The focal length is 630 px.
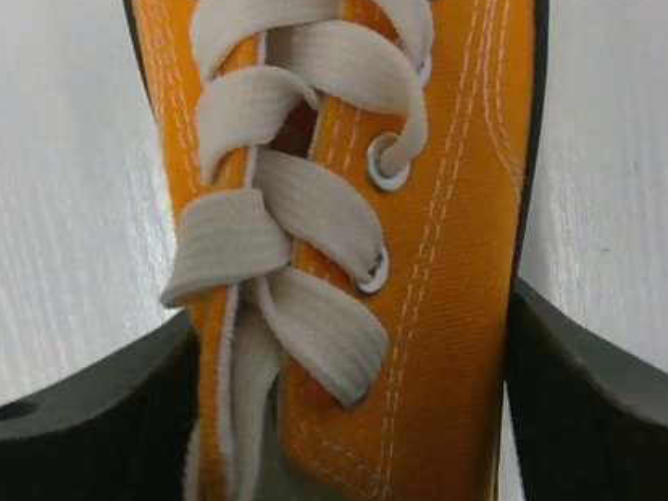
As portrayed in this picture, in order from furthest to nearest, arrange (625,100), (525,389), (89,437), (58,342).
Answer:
(58,342) → (625,100) → (525,389) → (89,437)

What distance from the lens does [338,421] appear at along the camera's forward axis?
0.305 ft

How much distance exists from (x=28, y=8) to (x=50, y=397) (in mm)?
108

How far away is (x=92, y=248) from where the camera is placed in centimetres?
16.2

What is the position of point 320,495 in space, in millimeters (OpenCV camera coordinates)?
(-2, 37, 98)

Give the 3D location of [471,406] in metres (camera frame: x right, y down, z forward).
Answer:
(0.023, 0.026, 0.104)

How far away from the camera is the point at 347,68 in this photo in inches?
3.40

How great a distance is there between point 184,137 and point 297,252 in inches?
1.01

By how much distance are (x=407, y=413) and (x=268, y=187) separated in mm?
41

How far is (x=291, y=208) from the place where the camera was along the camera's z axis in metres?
0.087

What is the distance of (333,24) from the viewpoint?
87 mm

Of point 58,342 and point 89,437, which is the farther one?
point 58,342

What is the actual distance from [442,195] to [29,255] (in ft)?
0.378

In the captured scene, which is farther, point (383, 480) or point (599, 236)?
point (599, 236)

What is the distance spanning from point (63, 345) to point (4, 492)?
12.7cm

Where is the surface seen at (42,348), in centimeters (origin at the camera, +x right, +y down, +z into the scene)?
(-7.5, 2.5, 16.9)

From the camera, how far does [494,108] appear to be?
9.9 cm

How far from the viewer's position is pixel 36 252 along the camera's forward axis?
16.4cm

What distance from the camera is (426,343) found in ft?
0.326

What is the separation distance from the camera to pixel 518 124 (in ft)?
0.343

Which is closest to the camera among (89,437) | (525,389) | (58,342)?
(89,437)
